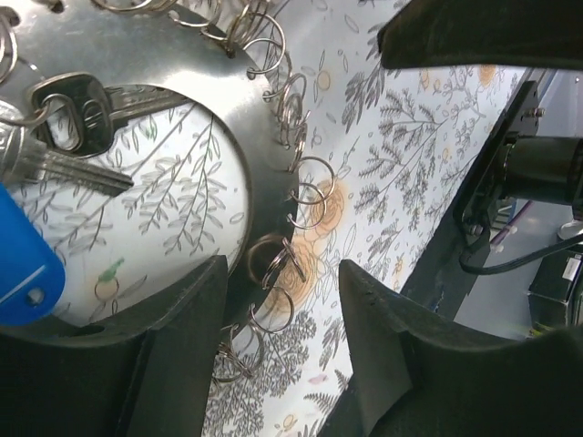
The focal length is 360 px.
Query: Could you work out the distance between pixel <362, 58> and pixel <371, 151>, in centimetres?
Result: 5.1
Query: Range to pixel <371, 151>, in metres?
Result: 0.210
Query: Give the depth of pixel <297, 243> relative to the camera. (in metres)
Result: 0.183
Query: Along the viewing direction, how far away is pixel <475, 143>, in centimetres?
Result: 31.3
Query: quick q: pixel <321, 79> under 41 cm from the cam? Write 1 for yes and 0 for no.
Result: 1
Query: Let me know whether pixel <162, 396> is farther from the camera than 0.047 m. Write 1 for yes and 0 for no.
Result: 1
